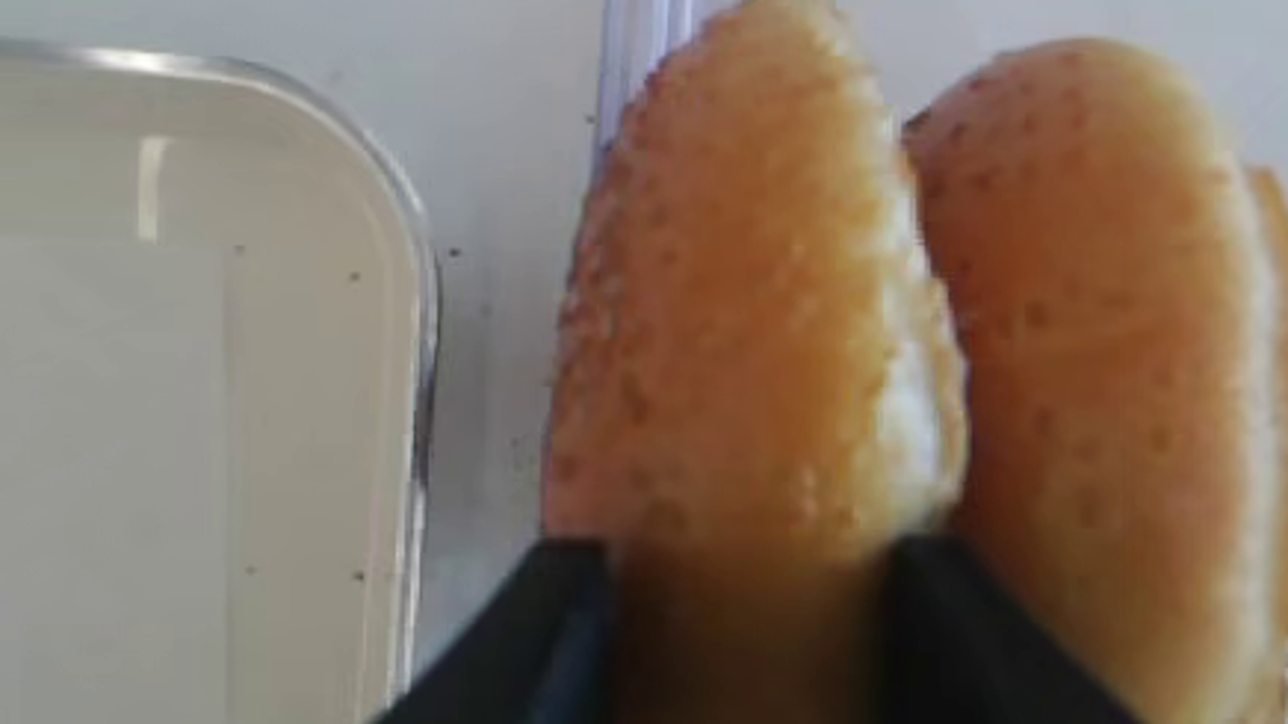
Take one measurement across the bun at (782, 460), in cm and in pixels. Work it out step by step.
Real size ~ 3.4 cm
Endpoints: (549, 436), (958, 479)
Size in the image = sqrt((958 - 549)**2 + (479 - 436)**2) = 411 px
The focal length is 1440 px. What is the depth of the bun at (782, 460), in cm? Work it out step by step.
Distance = focal length * real size / size in the image = 1440 * 3.4 / 411 = 11.9 cm
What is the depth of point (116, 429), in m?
0.209
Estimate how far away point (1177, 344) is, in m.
0.118
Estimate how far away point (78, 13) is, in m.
0.202
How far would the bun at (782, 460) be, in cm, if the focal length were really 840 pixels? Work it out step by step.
Distance = focal length * real size / size in the image = 840 * 3.4 / 411 = 6.9 cm
